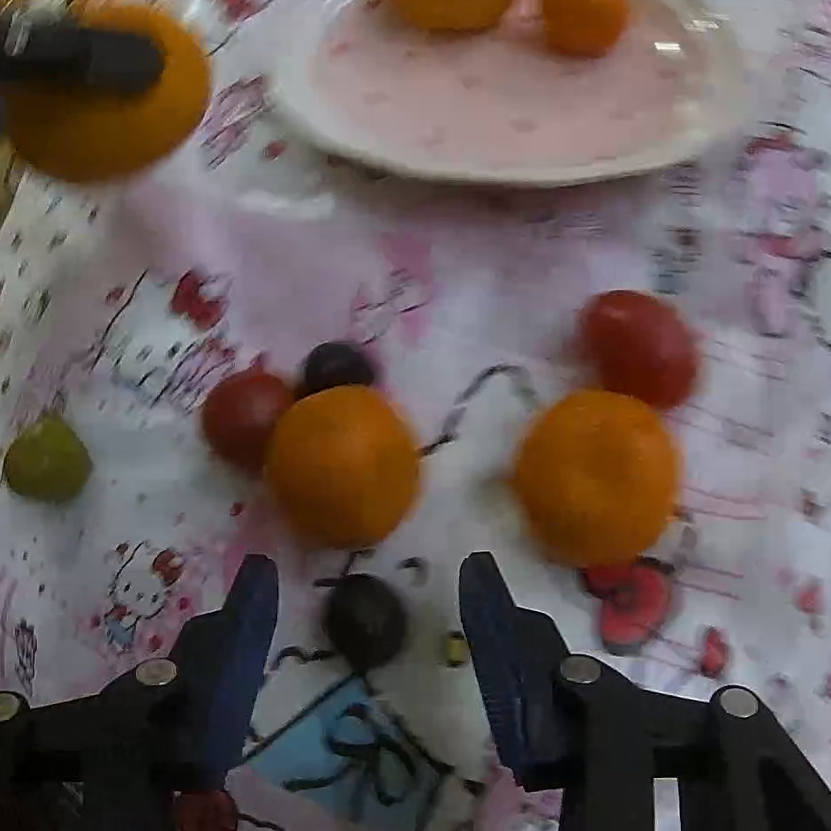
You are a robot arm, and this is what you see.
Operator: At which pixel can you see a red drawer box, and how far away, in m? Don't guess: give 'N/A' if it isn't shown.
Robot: N/A
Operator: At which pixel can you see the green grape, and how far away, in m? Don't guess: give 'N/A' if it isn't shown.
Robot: column 45, row 457, 0.159m
